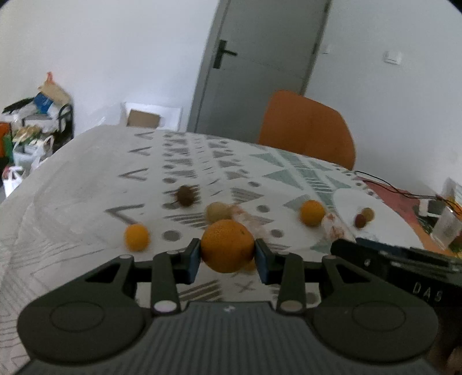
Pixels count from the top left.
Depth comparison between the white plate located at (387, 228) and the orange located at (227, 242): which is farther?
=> white plate
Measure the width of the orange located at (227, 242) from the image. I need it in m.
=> 0.034
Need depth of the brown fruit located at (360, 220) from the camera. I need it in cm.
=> 30.6
